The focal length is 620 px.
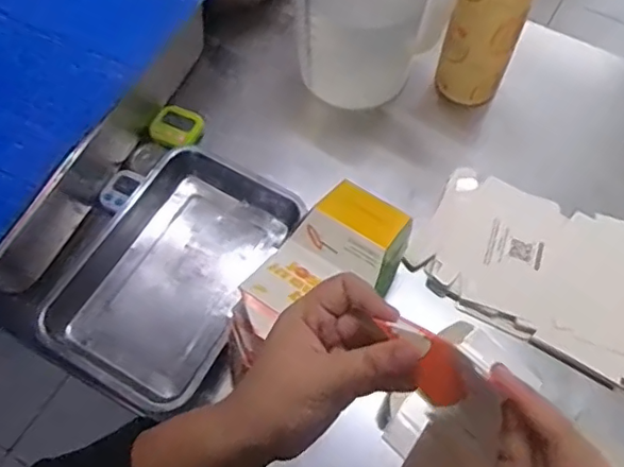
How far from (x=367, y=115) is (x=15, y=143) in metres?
0.639

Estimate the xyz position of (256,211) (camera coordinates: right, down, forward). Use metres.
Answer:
(-0.074, -0.029, 0.829)

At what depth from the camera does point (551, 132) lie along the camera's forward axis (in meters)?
0.870

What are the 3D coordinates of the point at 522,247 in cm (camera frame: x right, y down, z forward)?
(26.6, 1.8, 78.2)

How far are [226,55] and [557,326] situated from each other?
590 millimetres

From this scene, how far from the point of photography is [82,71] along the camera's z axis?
1058mm

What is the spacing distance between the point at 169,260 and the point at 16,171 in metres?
0.524

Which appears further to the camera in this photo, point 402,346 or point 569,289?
point 569,289

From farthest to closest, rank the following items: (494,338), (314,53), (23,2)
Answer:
1. (23,2)
2. (314,53)
3. (494,338)

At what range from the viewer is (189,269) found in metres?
0.775

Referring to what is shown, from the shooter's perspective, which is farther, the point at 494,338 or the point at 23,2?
the point at 23,2

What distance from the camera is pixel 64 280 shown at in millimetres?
713

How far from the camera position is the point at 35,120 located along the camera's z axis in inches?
42.65

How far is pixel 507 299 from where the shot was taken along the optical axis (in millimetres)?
752

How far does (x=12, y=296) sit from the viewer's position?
2.442 feet

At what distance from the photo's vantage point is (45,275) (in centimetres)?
75.9

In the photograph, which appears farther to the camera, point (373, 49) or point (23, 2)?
point (23, 2)

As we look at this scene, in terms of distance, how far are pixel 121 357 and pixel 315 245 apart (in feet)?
0.874

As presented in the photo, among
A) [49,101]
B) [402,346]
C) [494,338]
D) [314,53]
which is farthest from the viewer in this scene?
[49,101]

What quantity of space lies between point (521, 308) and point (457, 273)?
0.280ft

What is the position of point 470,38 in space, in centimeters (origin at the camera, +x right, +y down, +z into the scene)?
(20.2, -24.9, 79.0)

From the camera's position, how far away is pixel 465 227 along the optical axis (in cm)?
79.1

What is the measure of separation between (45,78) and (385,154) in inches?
23.98
